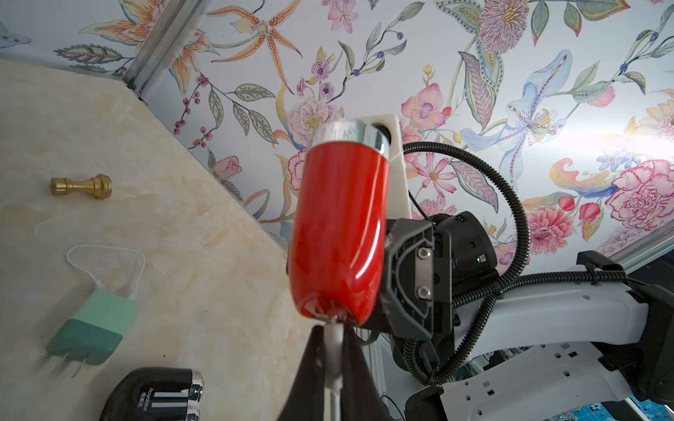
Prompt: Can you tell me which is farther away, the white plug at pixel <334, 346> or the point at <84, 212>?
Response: The point at <84, 212> is further away.

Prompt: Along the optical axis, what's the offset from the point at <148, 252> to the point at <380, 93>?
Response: It's 21.0 cm deeper.

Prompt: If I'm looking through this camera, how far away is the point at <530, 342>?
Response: 22.6 cm, roughly.

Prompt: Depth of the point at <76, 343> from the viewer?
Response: Roughly 19.1 cm.

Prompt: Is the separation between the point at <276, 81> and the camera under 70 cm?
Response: yes

